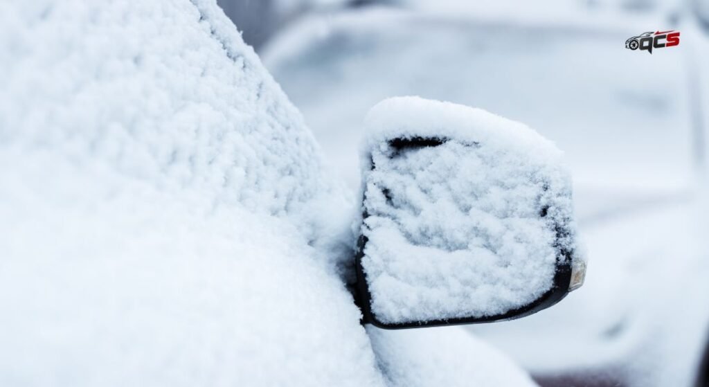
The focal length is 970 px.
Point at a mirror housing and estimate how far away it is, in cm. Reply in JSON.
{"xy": [462, 218], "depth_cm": 97.9}
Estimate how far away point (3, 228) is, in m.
0.82
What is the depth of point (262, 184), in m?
0.98
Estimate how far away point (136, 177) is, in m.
0.88
